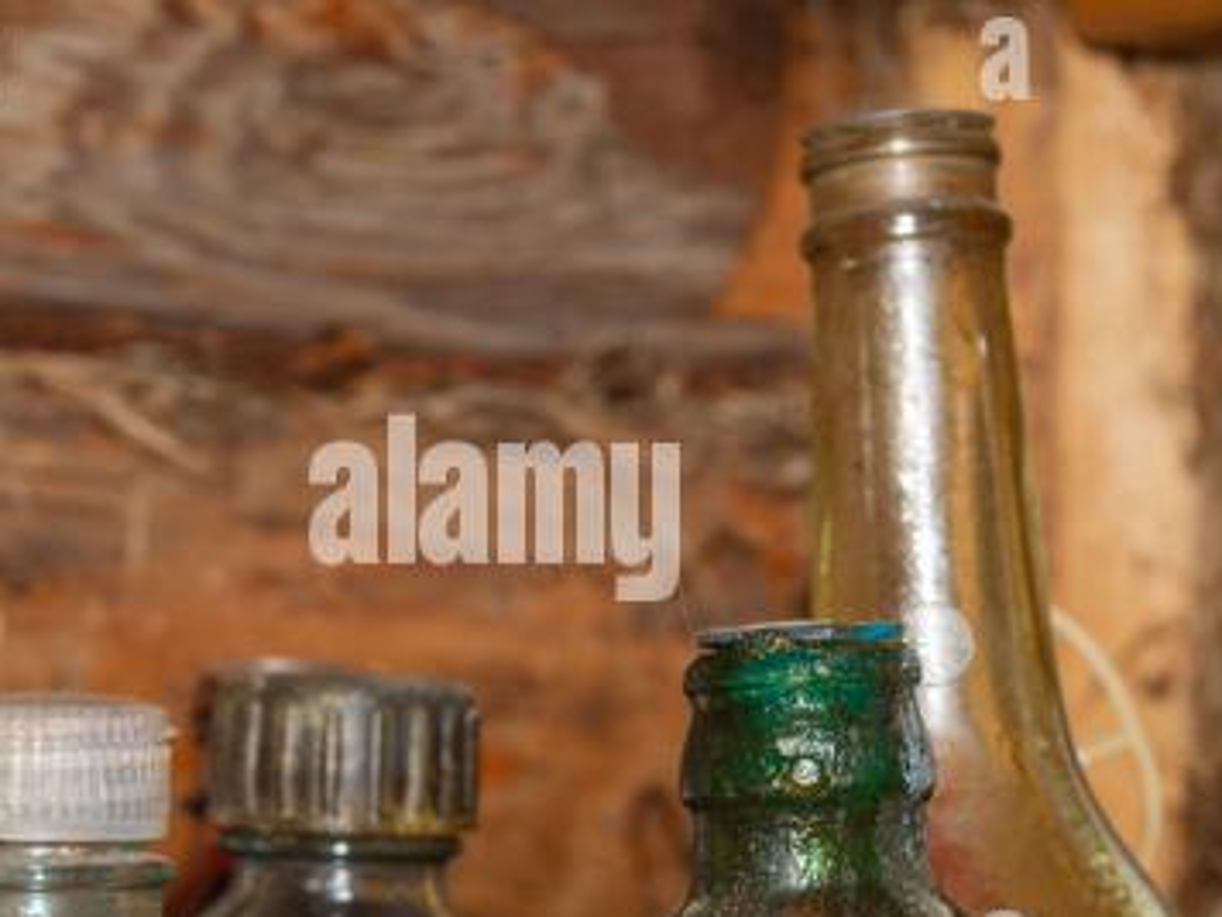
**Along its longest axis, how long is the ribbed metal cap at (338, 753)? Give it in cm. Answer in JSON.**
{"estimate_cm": 3.6}

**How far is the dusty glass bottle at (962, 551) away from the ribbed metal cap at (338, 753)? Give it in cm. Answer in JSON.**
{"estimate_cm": 8.6}

